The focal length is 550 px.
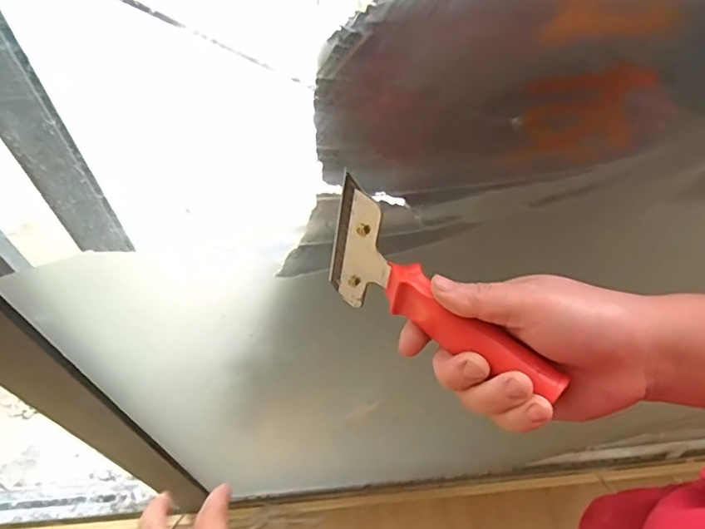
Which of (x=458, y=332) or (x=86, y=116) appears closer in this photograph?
(x=458, y=332)

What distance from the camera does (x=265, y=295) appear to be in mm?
492

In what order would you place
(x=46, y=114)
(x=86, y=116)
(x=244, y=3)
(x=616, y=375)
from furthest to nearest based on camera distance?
(x=244, y=3), (x=86, y=116), (x=46, y=114), (x=616, y=375)

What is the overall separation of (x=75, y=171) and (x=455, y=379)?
37.56 inches

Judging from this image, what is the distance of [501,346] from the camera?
0.30 meters

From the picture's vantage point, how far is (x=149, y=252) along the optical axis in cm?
132.8

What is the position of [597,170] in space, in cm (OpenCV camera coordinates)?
(16.3, -6.2, 36.8)

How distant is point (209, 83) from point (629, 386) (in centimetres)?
119.2

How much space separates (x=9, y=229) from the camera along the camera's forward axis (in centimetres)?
155.8

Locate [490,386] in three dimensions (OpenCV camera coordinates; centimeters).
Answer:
(7.2, 6.4, 28.8)

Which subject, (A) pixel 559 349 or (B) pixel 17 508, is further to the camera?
(B) pixel 17 508

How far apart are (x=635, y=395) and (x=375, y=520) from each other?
986 mm

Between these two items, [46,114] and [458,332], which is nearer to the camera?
[458,332]

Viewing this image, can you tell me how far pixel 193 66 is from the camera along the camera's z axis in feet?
4.13

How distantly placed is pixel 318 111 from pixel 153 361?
31.4cm

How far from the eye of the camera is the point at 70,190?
1.03m

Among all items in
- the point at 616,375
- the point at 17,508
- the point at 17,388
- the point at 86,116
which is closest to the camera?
the point at 616,375

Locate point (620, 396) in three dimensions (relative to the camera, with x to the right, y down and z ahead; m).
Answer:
(0.140, 0.069, 0.288)

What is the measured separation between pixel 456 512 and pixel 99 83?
3.960ft

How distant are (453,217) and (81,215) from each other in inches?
35.43

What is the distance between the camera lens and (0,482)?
115.7 cm

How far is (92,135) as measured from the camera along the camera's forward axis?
1240 millimetres

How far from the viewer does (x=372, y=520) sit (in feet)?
3.78
